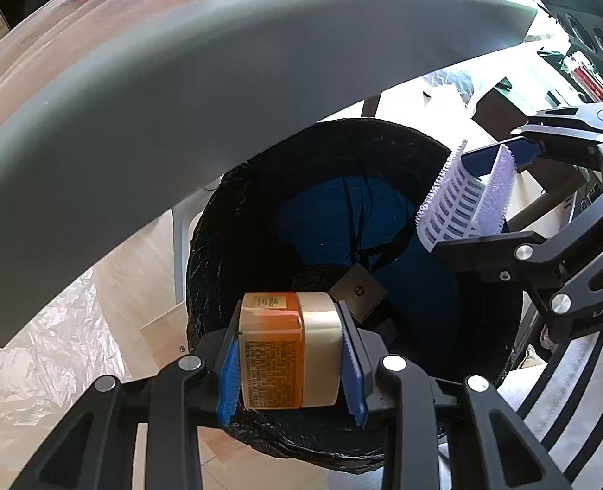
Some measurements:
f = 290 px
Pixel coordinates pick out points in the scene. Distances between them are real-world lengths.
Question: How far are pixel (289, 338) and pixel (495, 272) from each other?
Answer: Around 101 mm, point to point.

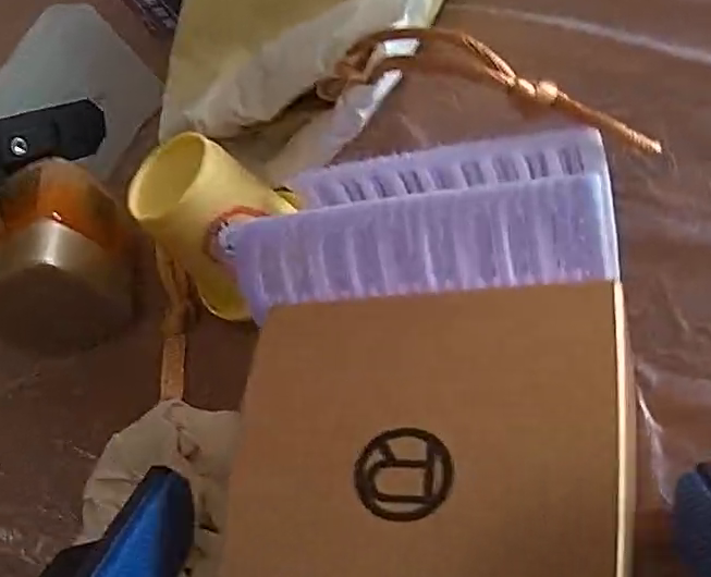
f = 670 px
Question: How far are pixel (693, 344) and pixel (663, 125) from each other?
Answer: Around 58 mm, point to point.

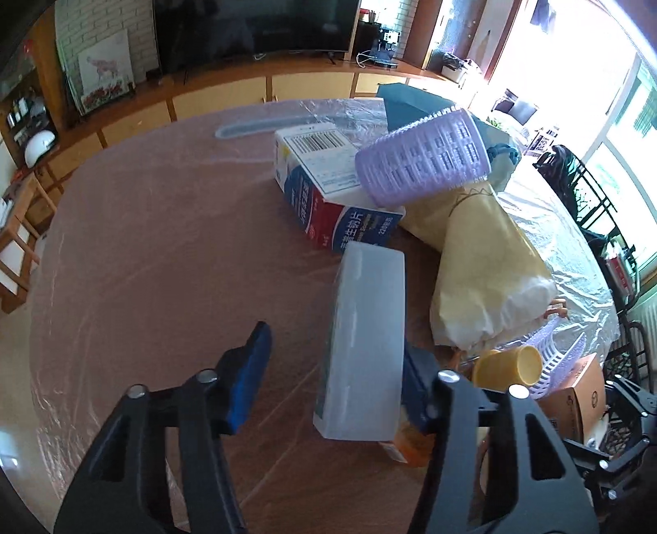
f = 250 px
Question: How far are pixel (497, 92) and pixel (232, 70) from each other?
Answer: Around 2569 mm, point to point.

